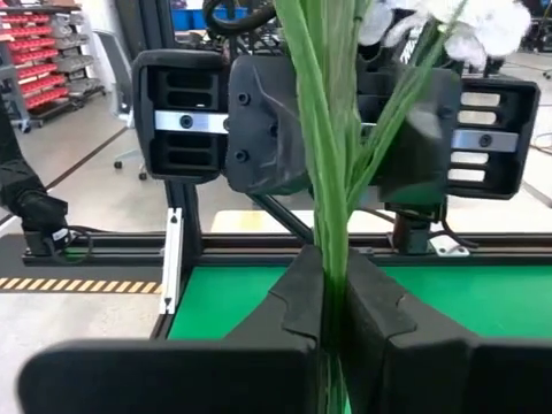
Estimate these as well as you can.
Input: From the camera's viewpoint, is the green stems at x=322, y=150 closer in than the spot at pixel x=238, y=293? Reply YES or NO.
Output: YES
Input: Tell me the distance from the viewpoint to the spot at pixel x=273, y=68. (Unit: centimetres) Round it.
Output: 15
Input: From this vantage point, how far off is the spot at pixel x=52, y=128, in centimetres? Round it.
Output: 432
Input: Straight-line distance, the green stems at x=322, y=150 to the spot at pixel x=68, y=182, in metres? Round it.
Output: 3.39
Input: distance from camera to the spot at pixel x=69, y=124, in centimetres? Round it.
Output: 444
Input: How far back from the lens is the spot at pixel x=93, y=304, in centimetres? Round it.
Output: 176
